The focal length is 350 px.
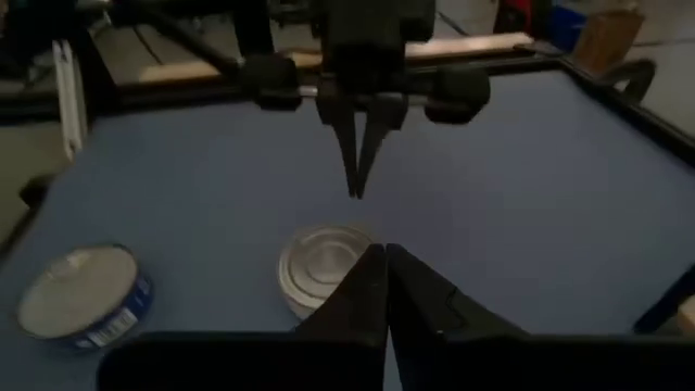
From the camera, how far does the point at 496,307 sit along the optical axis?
27.7 centimetres

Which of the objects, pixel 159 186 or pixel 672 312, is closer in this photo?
pixel 672 312

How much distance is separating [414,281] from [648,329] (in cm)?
27.2

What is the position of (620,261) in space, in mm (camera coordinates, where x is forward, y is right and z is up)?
(306, 237, -54)

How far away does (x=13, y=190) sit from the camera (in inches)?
16.36

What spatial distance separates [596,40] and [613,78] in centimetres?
252.3

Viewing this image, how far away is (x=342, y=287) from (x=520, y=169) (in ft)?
1.269

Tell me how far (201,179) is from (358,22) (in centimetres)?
27.3

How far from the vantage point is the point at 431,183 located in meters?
0.390

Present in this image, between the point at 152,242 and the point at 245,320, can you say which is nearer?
the point at 245,320

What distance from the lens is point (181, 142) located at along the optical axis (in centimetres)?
47.1

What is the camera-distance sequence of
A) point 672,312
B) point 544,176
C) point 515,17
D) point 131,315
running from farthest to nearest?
point 515,17 > point 544,176 > point 131,315 > point 672,312

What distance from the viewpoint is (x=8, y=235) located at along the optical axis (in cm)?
35.7

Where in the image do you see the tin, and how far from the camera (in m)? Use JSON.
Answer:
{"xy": [321, 265], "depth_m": 0.281}

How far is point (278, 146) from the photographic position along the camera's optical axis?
1.496ft

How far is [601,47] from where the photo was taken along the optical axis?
96.97 inches

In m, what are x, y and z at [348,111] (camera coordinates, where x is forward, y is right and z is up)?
(0.267, -0.002, 0.067)

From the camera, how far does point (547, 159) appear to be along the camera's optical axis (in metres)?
0.416
